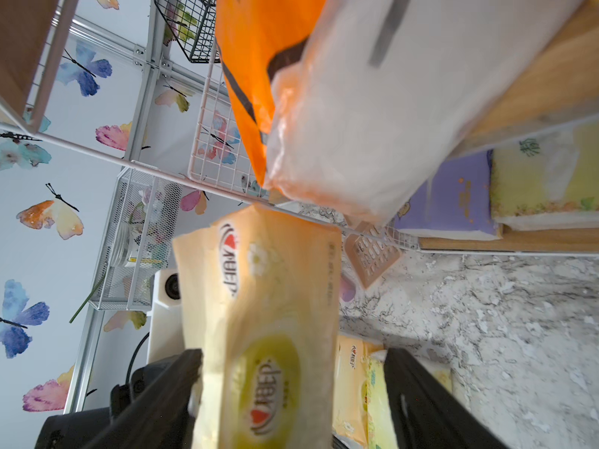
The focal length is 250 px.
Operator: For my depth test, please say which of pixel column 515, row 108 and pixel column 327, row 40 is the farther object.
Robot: pixel column 515, row 108
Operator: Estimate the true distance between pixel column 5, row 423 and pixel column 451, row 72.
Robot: around 80.9 cm
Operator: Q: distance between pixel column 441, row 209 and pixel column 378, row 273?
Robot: around 16.3 cm
